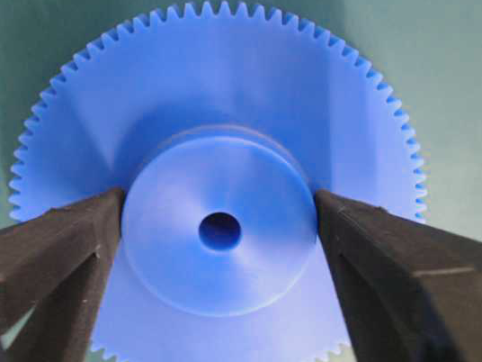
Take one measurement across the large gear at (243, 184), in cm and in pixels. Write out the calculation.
Physical size ≈ 12.3 cm
Edges: (11, 188), (423, 182)
Apparent size = sqrt((423 - 11)^2 + (188 - 182)^2) = 412 px
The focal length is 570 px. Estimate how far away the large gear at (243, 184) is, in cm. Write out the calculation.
Depth = focal length * physical size / apparent size = 570 * 12.3 / 412 = 17.0 cm
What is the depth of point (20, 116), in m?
0.178
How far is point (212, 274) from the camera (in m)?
0.166
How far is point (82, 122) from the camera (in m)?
0.162
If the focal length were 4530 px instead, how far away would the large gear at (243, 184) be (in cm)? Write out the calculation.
Depth = focal length * physical size / apparent size = 4530 * 12.3 / 412 = 135.2 cm
